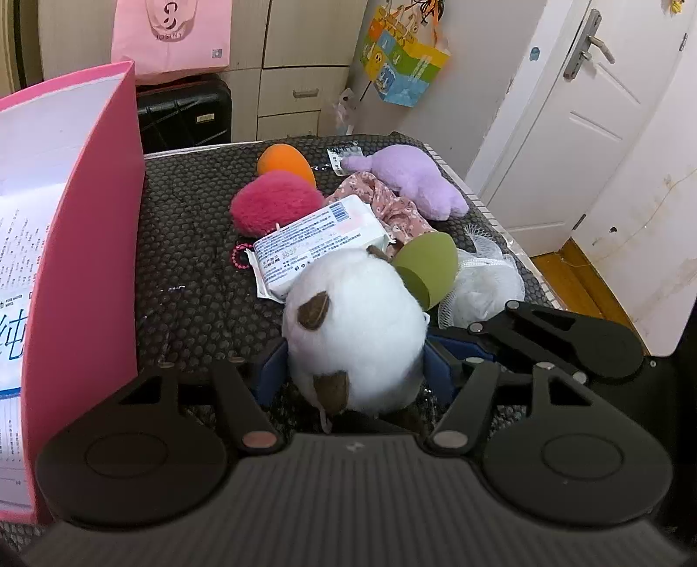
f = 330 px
Would the lens need a longer focus distance for the orange ball than for the white plush at [371, 335]? yes
Exchanging the purple plush at [405, 168] with the orange ball, does the purple plush at [405, 168] travel toward the image's right or left side? left
To shrink the gap between the purple plush at [405, 168] and the orange ball, which way in the picture should the purple plush at [405, 168] be slid, right or left? left
First claim: the purple plush at [405, 168] is closer to the camera than the white plush at [371, 335]. Second claim: the white plush at [371, 335] is closer to the camera than the purple plush at [405, 168]. Which should be accepted, the second claim or the first claim? the second claim
